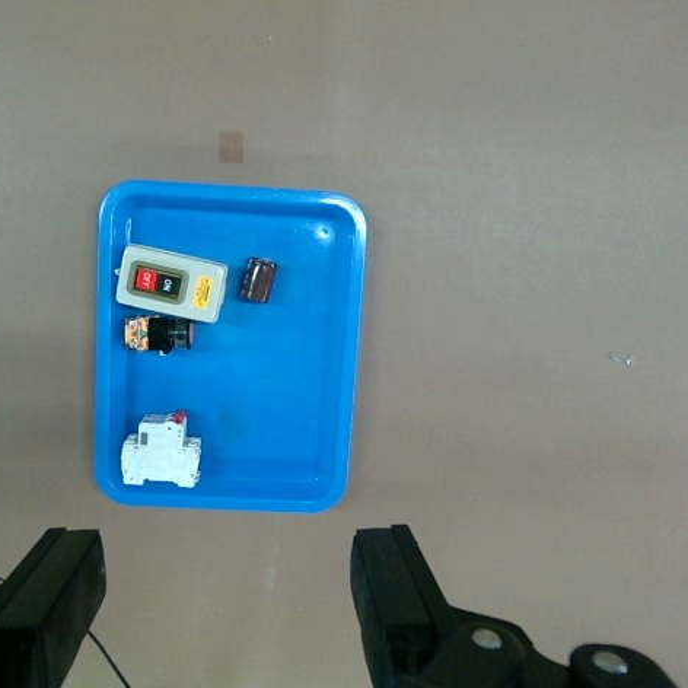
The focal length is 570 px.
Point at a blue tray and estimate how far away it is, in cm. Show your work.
Position in the image: (264, 381)
Endpoints: (218, 507), (234, 187)
Size in the image = √((234 − 218)² + (507 − 187)²) = 320 px
Actual size ≈ 32.9 cm
Depth = focal length × actual size / size in the image = 570 × 32.9 / 320 = 58.6 cm
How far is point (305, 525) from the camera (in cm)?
63.4
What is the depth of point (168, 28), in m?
0.550
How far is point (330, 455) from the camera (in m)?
0.604
